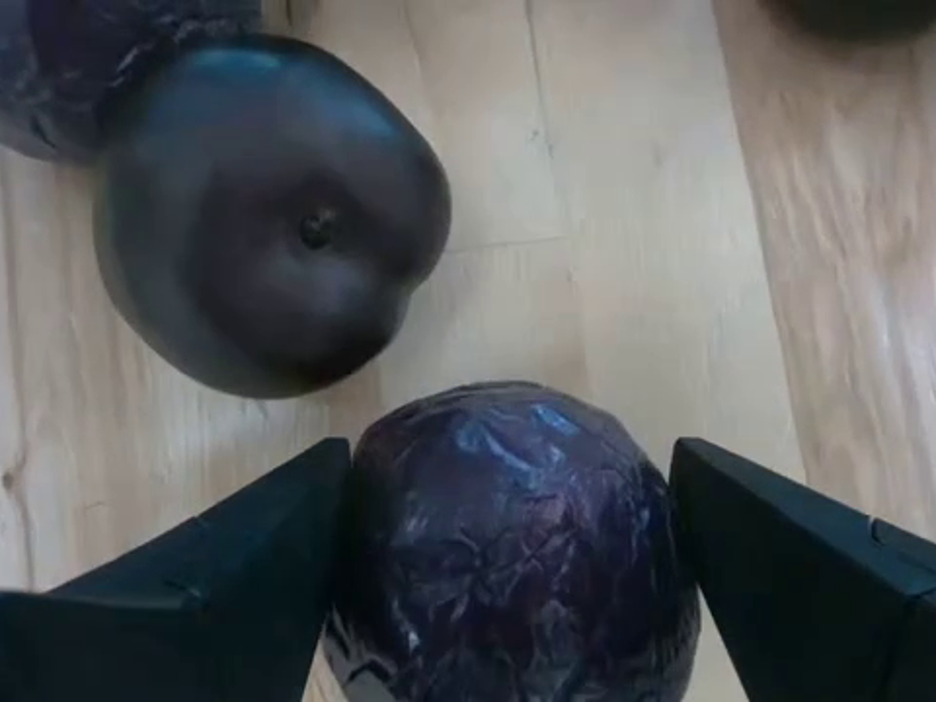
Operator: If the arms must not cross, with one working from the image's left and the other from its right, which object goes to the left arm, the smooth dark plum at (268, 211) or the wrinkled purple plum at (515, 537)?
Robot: The smooth dark plum.
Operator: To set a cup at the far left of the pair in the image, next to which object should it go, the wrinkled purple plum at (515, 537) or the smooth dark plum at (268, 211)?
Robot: The smooth dark plum.
